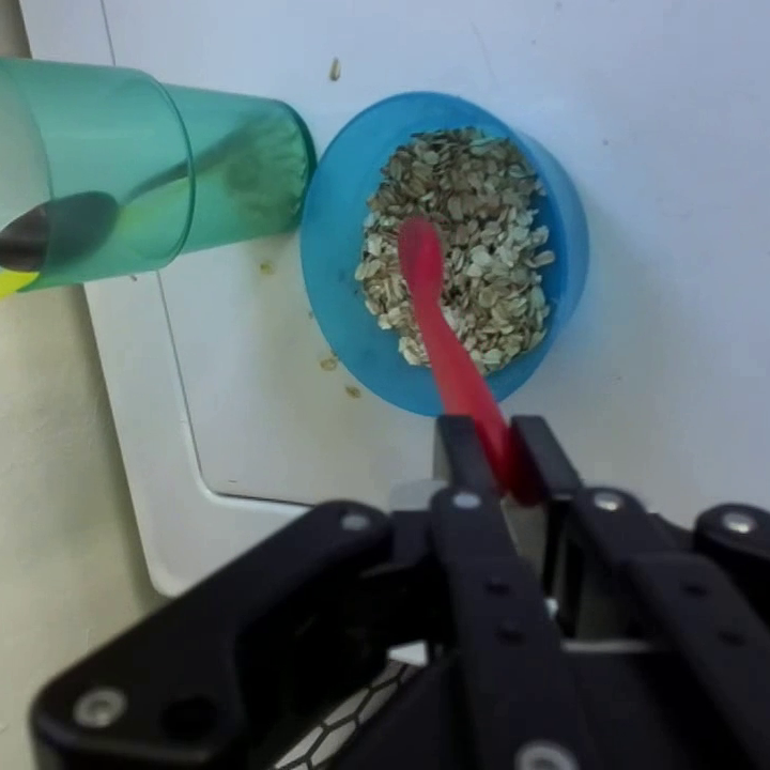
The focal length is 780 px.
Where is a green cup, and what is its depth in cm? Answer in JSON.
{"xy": [64, 129], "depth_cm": 27.1}
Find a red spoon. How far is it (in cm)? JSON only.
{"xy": [463, 391], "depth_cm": 17.9}
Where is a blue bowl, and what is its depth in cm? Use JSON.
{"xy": [402, 116], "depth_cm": 30.1}
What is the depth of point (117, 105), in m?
0.289
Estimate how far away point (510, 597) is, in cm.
9.6
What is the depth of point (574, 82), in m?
0.287
